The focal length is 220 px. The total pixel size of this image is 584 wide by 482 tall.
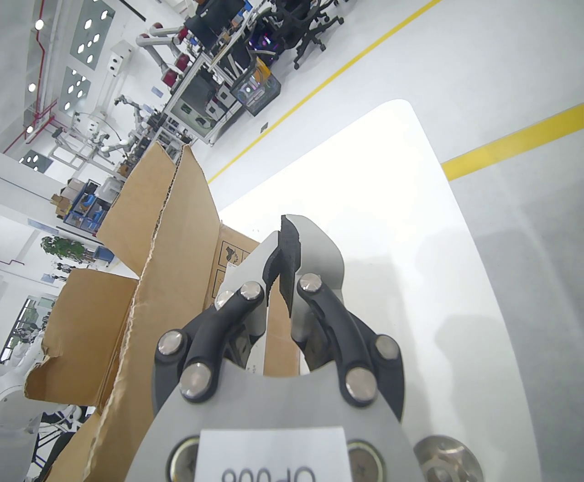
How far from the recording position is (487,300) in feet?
0.612

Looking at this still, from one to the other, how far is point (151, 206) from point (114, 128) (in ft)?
23.103

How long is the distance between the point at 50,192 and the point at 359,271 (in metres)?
7.348

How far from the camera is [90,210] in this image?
5.083 metres

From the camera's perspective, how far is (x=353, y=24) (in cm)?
206.4

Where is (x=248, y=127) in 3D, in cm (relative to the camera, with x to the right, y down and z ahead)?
(-41.5, -145.3, 286.6)

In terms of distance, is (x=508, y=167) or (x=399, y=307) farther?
(x=508, y=167)

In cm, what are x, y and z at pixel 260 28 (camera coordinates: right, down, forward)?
(-26.5, -312.0, 307.5)

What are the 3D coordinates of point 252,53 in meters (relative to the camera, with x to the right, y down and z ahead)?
(-0.392, -2.707, 3.070)

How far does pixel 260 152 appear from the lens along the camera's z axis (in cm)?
227.9

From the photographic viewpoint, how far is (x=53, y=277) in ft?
17.759

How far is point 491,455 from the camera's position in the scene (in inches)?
5.61

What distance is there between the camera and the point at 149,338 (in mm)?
117

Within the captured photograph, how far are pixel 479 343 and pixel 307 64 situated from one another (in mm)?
3094

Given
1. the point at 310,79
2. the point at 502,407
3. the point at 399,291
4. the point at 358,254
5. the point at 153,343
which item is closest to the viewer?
the point at 153,343

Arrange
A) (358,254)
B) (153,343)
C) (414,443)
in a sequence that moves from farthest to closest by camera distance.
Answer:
1. (358,254)
2. (414,443)
3. (153,343)

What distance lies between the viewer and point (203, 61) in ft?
9.238

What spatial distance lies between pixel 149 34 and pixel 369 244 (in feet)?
15.045

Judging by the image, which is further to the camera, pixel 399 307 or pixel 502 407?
pixel 399 307

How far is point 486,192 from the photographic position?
0.738 metres

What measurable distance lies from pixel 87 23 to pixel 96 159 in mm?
2881

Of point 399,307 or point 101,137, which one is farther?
point 101,137

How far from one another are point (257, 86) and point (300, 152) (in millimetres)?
1535
